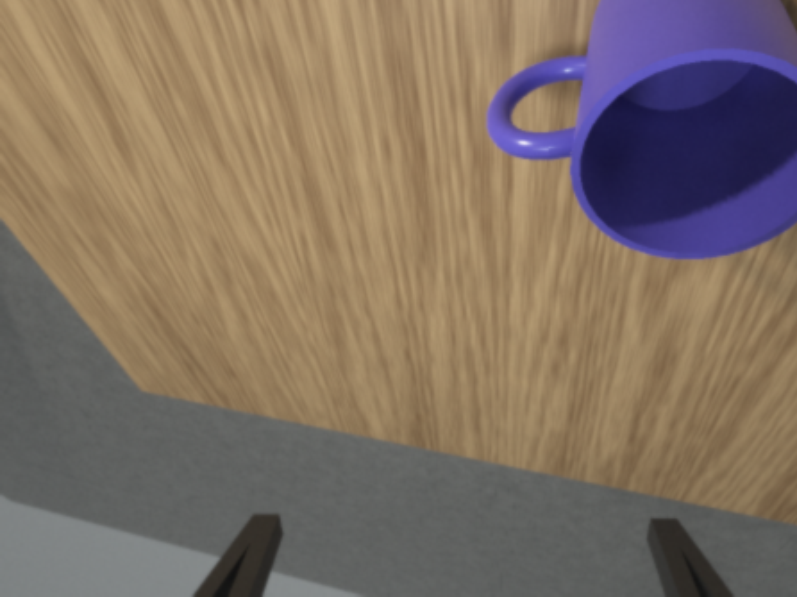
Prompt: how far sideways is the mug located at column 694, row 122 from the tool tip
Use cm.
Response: Right: 10.2 centimetres.

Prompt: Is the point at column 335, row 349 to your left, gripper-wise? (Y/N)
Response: Y.

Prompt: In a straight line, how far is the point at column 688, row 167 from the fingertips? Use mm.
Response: 177 millimetres.

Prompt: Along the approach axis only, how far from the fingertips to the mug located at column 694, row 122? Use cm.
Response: 18.0 centimetres.

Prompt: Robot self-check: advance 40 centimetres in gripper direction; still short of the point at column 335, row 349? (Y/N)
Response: N.

